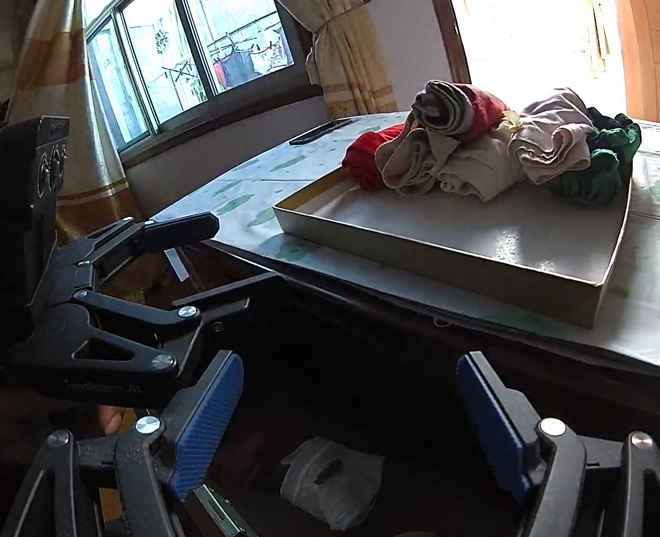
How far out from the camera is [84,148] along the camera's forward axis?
174.3 centimetres

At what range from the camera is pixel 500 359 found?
0.591 feet

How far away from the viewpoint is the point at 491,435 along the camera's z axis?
0.081 m

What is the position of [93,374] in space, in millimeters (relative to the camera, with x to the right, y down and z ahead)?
(-85, 38, 98)

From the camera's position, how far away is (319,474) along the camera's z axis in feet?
0.869

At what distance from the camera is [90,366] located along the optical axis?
9.8 cm

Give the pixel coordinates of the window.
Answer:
(189, 30)

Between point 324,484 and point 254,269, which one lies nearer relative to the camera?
point 324,484

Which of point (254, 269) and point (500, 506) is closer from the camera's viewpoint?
point (500, 506)

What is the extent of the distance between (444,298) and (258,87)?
5.547ft

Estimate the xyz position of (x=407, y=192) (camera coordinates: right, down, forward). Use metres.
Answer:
(0.081, -0.081, 0.353)

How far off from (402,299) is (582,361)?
12.7 cm

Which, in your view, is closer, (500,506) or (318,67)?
(500,506)

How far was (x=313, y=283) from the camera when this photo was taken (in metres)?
0.294

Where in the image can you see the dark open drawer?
(400, 438)

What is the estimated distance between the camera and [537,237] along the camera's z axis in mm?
227

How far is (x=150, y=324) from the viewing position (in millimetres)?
126

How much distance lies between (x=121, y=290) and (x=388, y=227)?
2202mm

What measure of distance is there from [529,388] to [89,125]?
99.10 inches
